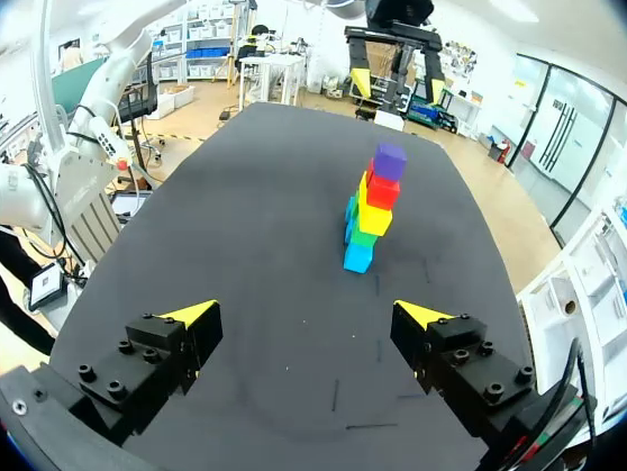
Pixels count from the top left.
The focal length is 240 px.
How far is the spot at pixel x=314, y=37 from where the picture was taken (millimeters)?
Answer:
~2999 mm
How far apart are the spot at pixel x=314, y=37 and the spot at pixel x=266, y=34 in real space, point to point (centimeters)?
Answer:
~189.6 cm
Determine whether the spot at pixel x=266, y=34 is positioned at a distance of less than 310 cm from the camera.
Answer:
yes
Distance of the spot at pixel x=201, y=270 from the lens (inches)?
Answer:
~10.7 in
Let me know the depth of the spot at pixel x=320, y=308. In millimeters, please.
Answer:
~266 mm
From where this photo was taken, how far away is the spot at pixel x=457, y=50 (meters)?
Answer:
~2.758 m
